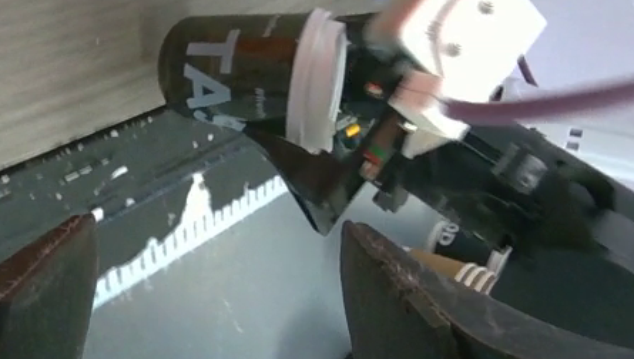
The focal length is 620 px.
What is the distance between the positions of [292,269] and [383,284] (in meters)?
0.55

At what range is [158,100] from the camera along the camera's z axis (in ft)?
1.40

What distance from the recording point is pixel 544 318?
226mm

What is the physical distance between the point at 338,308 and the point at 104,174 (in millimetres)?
423

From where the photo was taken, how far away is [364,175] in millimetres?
275

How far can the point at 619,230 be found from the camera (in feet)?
0.78

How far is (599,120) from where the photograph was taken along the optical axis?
1.620ft

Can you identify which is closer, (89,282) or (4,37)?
(89,282)

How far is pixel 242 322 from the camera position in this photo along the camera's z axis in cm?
60.0

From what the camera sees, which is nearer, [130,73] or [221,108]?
[221,108]

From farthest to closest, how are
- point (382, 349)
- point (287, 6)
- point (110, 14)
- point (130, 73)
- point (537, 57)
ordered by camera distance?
1. point (537, 57)
2. point (287, 6)
3. point (130, 73)
4. point (110, 14)
5. point (382, 349)

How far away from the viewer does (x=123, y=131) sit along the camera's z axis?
40.9cm

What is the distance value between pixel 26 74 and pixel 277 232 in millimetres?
316

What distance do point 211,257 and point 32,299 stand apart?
0.44 m

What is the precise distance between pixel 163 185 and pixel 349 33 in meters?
0.18

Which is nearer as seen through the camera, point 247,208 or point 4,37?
point 4,37

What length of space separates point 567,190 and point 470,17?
90mm

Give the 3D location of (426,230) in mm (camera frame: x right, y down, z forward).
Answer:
(145, 68, 875)

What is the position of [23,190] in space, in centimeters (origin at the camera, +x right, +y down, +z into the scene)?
(-18.1, 0.7, 35.8)

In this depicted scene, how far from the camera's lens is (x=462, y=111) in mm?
226

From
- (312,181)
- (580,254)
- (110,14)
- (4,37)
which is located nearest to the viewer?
(580,254)

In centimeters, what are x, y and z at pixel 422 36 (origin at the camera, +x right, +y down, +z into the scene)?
(3.6, -5.0, 21.9)

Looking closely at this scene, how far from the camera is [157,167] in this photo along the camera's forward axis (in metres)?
0.45
